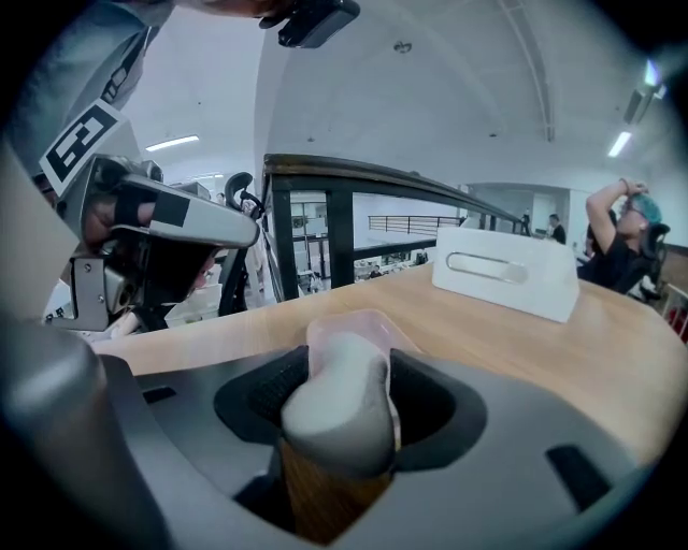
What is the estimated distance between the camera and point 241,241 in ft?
0.340

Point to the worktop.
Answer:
[601, 353]

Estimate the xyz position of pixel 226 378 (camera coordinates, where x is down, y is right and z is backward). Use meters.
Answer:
(0.039, -0.044, -0.046)

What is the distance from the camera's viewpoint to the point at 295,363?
0.076m

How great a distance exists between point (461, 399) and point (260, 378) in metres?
0.074

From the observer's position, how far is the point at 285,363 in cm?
7.0

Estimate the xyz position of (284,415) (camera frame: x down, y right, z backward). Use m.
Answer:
(0.070, -0.030, -0.063)

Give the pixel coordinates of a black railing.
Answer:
(356, 172)

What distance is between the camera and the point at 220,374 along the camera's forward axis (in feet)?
0.159

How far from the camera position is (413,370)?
0.210 ft

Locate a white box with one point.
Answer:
[502,270]

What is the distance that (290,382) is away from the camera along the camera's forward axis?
73mm

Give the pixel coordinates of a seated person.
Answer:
[619,242]

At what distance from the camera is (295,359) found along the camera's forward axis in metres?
0.077

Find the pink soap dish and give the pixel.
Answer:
(362, 326)

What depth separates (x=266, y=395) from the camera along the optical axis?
0.055 m
